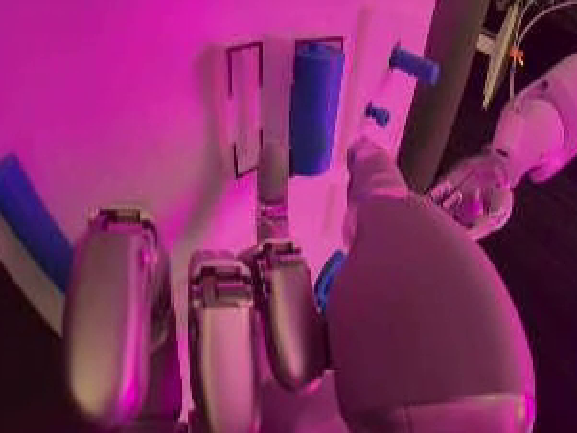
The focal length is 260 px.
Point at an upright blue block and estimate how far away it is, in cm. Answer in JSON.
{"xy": [317, 104], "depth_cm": 13.0}
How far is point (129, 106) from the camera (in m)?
0.084
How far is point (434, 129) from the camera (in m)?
0.480
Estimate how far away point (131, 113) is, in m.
0.086
